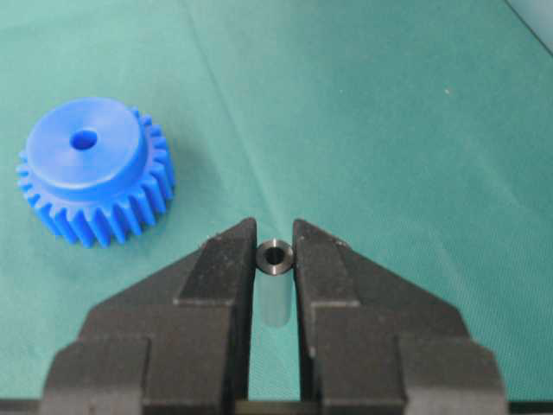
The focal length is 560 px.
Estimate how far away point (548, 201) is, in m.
0.315
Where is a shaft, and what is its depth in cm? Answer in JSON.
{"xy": [276, 256], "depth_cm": 15.6}
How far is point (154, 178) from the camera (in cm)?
29.7
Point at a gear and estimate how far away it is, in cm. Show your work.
Position in the image: (94, 171)
Opposite edges: (28, 202), (165, 139)
Size in the image = sqrt((165 - 28)^2 + (202 - 139)^2) = 151 px
Physical size ≈ 7.7 cm
Distance from the camera = focal length * physical size / size in the image = 560 * 7.7 / 151 = 28.6 cm
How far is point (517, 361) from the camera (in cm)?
26.9
